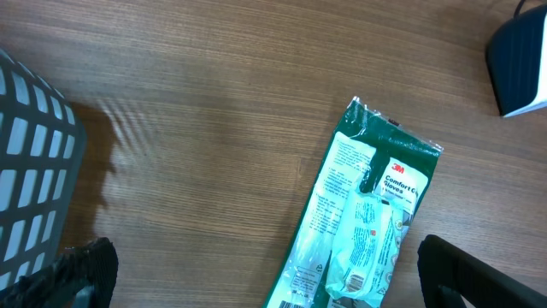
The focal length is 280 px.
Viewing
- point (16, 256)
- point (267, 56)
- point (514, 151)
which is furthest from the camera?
point (514, 151)

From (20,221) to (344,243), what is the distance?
0.275 meters

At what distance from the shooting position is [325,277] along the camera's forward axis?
29.8 cm

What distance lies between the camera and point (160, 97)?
0.309 meters

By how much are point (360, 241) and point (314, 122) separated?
0.142 m

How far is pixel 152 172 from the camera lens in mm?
301

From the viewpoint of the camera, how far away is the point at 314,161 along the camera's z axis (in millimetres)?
328

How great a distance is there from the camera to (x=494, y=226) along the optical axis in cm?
35.8

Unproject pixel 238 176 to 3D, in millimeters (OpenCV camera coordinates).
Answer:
(-40, 25, 314)

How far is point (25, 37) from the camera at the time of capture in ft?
0.963

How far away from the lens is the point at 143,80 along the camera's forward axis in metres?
0.307

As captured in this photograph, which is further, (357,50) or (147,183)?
(357,50)

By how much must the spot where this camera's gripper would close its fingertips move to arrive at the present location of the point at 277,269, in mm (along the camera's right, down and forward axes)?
(5, 95, 217)

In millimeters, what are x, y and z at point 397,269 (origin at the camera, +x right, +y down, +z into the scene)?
(149, 138, 333)

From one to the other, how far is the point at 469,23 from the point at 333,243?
352 millimetres

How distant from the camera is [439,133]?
35.7 cm

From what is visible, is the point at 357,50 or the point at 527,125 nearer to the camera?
the point at 357,50

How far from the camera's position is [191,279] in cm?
29.8

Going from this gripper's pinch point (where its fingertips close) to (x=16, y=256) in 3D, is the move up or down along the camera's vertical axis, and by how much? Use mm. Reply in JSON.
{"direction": "down", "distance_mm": 40}

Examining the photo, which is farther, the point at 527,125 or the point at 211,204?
the point at 527,125

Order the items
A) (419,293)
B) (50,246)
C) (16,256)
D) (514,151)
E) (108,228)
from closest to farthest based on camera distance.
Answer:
(419,293), (16,256), (50,246), (108,228), (514,151)

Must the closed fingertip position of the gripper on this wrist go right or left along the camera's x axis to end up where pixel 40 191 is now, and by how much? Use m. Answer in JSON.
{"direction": "left", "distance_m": 0.181}

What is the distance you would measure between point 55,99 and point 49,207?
3.62 inches

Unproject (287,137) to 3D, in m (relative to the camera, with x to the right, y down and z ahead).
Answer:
(0.016, -0.020, 0.326)

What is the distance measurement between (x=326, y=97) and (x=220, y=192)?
0.167 m

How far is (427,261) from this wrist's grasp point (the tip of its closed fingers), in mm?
51

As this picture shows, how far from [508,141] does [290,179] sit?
1.002ft
